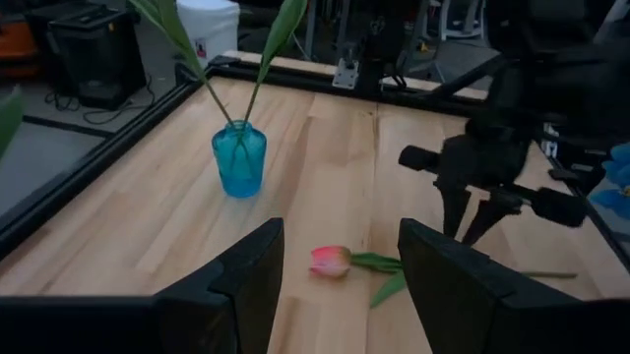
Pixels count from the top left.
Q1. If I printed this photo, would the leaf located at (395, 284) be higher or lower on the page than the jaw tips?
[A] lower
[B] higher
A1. A

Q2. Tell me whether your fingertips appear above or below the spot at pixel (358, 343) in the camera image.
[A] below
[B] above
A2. B

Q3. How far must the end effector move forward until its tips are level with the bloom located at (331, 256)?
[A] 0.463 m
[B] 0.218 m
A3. B

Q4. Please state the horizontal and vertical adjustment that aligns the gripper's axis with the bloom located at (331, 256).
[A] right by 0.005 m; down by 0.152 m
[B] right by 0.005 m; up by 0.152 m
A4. A

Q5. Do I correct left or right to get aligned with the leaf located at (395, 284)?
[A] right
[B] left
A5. A

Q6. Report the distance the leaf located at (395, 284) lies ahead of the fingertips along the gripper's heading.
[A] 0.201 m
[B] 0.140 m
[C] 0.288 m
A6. A

